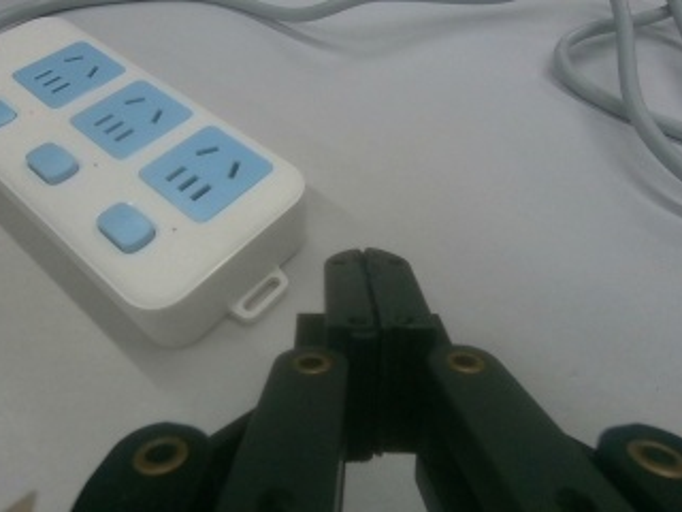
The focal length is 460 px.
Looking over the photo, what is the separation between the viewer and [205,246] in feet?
0.460

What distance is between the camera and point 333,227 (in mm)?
184

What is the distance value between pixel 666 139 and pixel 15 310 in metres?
0.266

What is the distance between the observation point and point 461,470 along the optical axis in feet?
0.199

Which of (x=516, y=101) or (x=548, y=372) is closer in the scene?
(x=548, y=372)

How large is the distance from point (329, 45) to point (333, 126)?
0.065 meters

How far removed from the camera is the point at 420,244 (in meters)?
0.182

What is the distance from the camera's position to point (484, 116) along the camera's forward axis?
226mm

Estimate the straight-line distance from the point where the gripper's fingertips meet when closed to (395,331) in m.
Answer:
0.033

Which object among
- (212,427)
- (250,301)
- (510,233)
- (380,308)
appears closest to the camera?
(380,308)

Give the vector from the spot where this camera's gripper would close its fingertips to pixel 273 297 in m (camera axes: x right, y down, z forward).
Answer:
(-0.027, 0.008, 0.047)

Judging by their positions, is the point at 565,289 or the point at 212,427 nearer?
the point at 212,427

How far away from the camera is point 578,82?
0.236m

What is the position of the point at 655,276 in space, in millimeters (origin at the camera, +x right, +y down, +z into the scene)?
(119, 8, 180)

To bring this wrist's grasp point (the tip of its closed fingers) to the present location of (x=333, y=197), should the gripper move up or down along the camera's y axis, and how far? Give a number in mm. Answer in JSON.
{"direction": "up", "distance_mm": 31}

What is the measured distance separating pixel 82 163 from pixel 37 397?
7.9 centimetres

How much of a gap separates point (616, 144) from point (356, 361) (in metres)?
0.200

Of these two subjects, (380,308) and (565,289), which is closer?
(380,308)

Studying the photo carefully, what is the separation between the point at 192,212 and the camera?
0.147 metres

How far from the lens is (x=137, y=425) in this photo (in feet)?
0.454

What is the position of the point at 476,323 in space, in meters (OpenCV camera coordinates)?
(0.047, 0.024, 0.165)

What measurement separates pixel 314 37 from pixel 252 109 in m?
0.068

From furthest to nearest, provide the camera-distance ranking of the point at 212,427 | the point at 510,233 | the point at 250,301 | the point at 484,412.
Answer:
the point at 510,233, the point at 250,301, the point at 212,427, the point at 484,412

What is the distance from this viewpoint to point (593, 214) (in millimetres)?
195

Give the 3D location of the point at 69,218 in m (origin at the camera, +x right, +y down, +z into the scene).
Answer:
(-0.087, -0.012, 0.143)

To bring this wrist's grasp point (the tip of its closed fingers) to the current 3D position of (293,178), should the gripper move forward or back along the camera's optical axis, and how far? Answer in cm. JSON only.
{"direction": "forward", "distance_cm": 4.5}

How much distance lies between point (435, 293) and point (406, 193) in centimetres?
4.8
